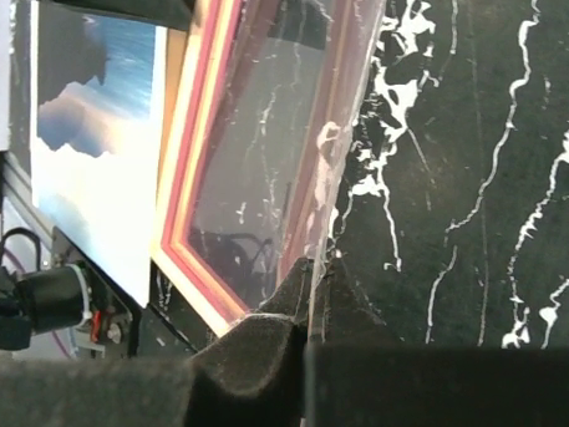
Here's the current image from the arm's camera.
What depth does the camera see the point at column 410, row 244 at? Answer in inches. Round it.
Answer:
11 inches
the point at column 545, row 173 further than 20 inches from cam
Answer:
no
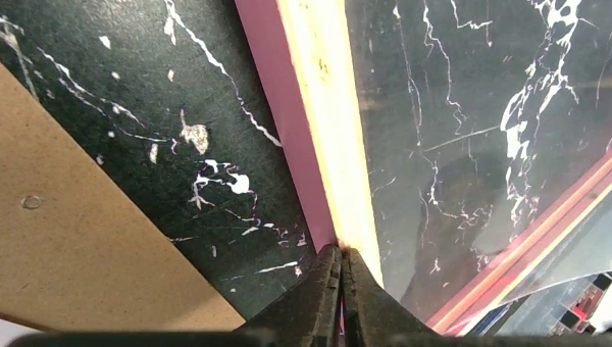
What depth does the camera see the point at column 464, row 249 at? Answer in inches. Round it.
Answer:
11 inches
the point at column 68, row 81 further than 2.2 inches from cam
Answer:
yes
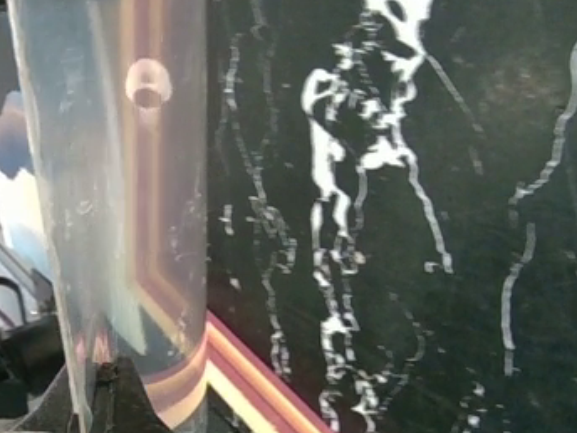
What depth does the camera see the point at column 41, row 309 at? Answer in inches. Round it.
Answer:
26 inches
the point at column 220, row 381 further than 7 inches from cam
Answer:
yes
